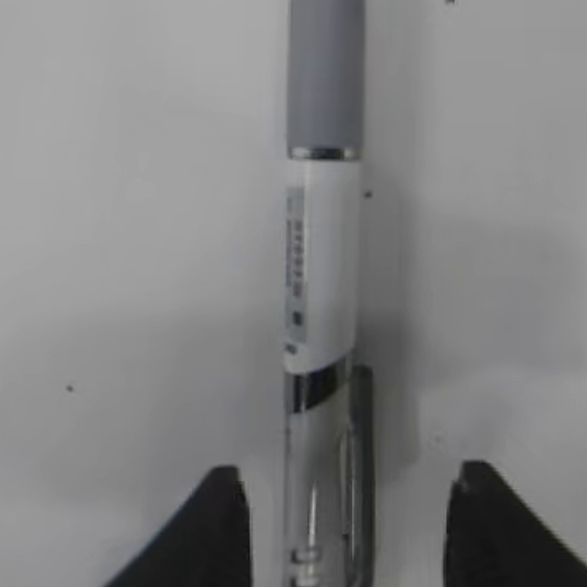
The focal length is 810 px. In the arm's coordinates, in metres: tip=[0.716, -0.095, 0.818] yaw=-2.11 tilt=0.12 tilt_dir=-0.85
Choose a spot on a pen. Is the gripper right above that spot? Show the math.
Pen: pixel (319, 367)
Spot straight below the gripper: (339, 450)
Gap right in the image ≈ -0.003 m
Gap up in the image ≈ 0.015 m
Image right, in the arm's axes = (cos(yaw), sin(yaw)) = (cos(-2.11), sin(-2.11)) = (-0.513, -0.858)
Image up, in the arm's axes = (-sin(yaw), cos(yaw)) = (0.858, -0.513)
Move = gap right * image right + gap up * image up = -0.003 * (-0.513, -0.858) + 0.015 * (0.858, -0.513) = (0.014, -0.005) m
Target = tip + move = (0.716, -0.095) + (0.014, -0.005) = (0.730, -0.100) m
Length of the move = sqrt(0.014^2 + (-0.005)^2) = 0.015 m
Lined up (within 0.02 m)? 0.015 < 0.02, so yes
